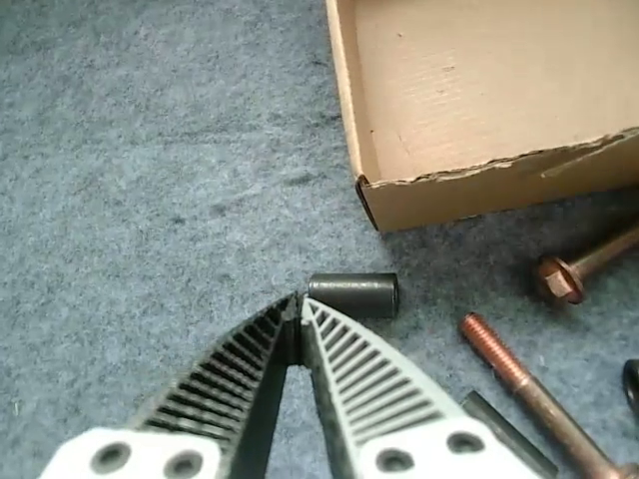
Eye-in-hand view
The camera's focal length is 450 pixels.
From the viewpoint of this shot, is the cardboard box located at (346,109) under 10 inches away?
=> Yes
I'm trying to figure out if the nubby grey carpet located at (151,151) or the short dark sleeve located at (352,296) is closer to the camera. Which?
=> The short dark sleeve
Which of the spot at pixel (4,429) and the spot at pixel (115,453) is at the greater distance from the camera?
=> The spot at pixel (4,429)
